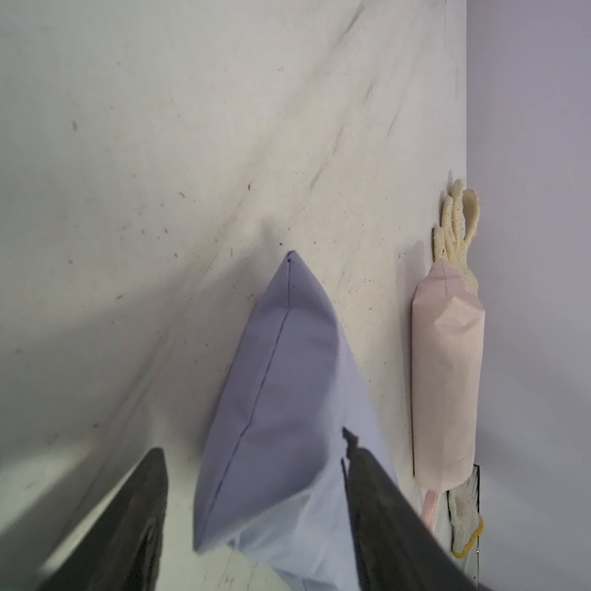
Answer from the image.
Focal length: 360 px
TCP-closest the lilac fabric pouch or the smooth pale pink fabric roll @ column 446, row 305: The lilac fabric pouch.
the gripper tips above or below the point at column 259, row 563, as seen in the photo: Above.
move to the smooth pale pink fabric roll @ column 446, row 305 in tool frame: 5.0 inches right, 2.0 inches down, 5.9 inches forward.
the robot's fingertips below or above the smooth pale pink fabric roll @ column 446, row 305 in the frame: Below.
